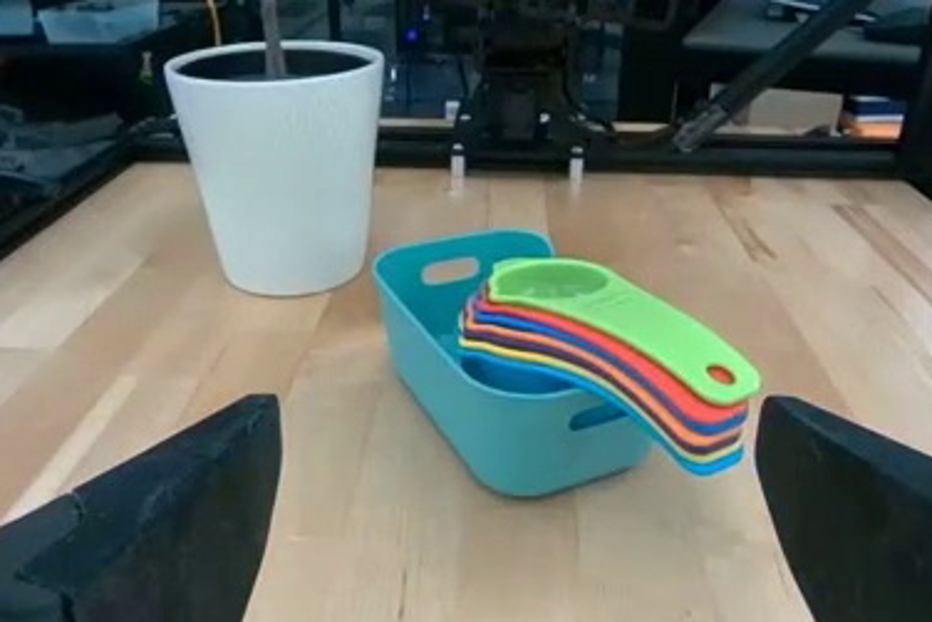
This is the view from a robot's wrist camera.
[request] Where is the basket located at (541, 439) left-right relative to the gripper fingers, and how far, in centimetres?
[reply] 3.0 centimetres to the right
[request] How much distance separates the camera from the basket located at (541, 439), in centimetres?
[reply] 32.5 centimetres
[request] How far off is the white pot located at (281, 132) from whoever took this picture, in centimetres?
[reply] 45.3 centimetres
[request] How much do the fingers need to go left or right to get in line with the white pot, in centimetres?
[reply] 10.2 centimetres to the left
[request] Looking at the wrist feed, should the fingers be moved up or down to point at the basket located at (541, 439)?
[reply] down
